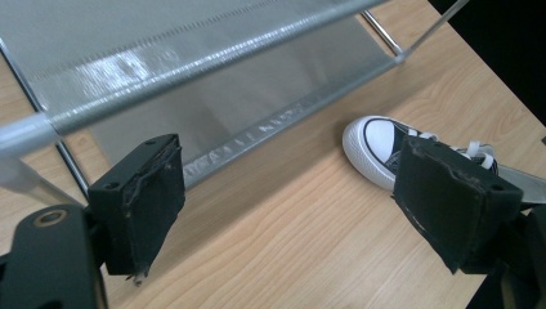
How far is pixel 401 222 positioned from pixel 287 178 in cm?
15.5

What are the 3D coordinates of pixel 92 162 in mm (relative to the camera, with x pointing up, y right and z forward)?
(-8, -180, 276)

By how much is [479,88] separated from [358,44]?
24.0cm

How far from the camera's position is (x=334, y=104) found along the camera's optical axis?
0.387 meters

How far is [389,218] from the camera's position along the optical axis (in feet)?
1.137

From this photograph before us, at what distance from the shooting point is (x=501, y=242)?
7.0cm

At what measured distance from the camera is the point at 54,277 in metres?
0.052

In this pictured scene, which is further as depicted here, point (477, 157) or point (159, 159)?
point (477, 157)

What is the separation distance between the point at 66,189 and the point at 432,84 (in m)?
0.519

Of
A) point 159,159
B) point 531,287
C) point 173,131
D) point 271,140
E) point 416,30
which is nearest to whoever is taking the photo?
point 531,287

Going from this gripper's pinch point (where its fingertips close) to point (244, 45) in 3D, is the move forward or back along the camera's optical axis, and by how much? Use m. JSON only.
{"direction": "forward", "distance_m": 0.032}

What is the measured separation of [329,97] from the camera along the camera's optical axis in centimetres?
38.2

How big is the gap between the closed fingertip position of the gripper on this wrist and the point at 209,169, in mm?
209

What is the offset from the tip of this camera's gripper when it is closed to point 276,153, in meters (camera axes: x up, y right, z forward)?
(-0.004, -0.001, 0.229)

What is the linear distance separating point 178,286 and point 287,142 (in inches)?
7.68

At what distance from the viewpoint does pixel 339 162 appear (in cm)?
35.6

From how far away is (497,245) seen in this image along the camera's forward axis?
7.1 cm

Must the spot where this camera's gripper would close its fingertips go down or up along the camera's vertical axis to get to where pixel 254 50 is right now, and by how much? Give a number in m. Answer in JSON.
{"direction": "up", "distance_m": 0.048}

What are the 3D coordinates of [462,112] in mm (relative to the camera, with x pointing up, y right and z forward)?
(69, 311, 454)

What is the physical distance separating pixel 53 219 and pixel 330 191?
29.7cm

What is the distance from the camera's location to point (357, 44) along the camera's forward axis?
441 millimetres

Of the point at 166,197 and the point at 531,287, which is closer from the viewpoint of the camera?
the point at 531,287

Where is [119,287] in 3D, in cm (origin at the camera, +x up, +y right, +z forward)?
(-11.9, -13.7, 24.7)

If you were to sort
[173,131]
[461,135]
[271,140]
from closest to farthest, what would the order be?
[173,131], [271,140], [461,135]

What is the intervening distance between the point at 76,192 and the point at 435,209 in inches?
11.65

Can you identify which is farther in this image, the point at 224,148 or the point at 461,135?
the point at 461,135

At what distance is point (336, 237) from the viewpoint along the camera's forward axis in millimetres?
319
